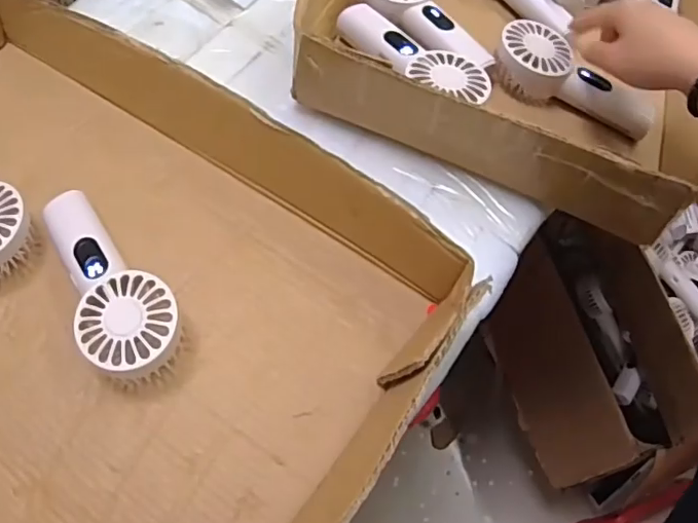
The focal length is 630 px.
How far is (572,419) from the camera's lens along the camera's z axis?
83.3cm

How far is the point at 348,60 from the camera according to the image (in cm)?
40.5

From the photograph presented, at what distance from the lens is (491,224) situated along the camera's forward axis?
442 millimetres

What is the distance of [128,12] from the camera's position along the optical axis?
0.51 m

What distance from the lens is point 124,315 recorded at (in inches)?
13.55

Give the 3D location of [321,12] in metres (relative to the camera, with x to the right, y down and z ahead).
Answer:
(-0.020, -0.194, 0.467)

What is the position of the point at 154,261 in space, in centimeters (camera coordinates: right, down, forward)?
(-12.7, 0.0, 40.1)

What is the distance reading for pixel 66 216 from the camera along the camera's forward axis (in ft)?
1.25

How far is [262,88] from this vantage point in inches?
18.89

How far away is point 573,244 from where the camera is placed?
87.5 cm

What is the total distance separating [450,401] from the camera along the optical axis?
1.13 meters
